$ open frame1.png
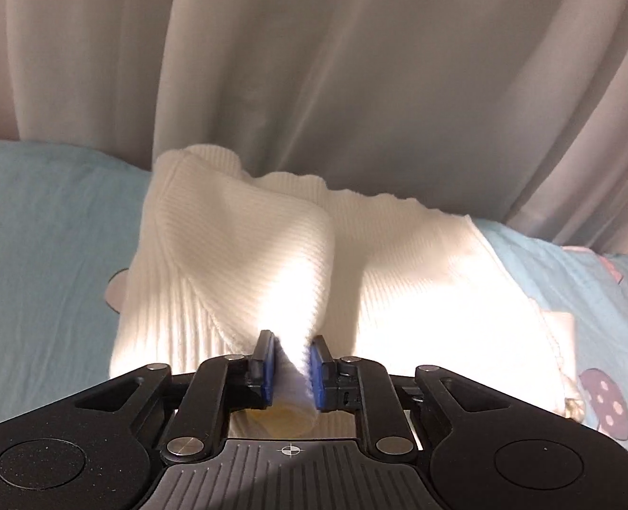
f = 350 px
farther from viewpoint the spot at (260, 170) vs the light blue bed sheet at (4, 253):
The spot at (260, 170).
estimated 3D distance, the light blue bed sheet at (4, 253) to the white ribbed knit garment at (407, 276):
29.8 cm.
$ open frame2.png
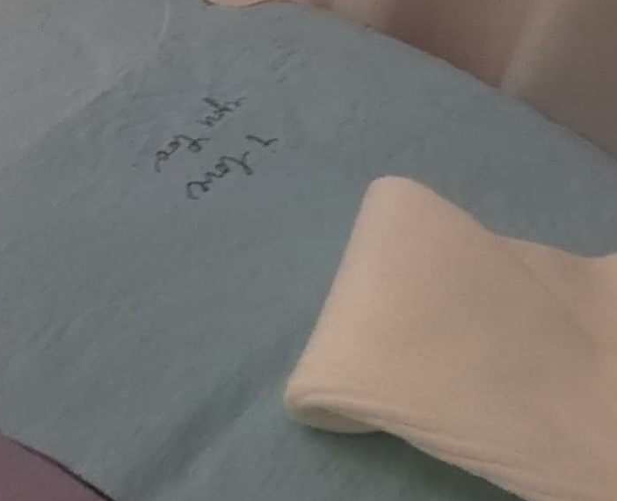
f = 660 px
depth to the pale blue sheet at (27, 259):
23.0 cm.
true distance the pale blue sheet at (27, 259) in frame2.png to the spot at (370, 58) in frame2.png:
25.6 cm.
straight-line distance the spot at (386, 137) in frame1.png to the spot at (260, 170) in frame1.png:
14.9 cm.
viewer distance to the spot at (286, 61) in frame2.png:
38.2 cm.
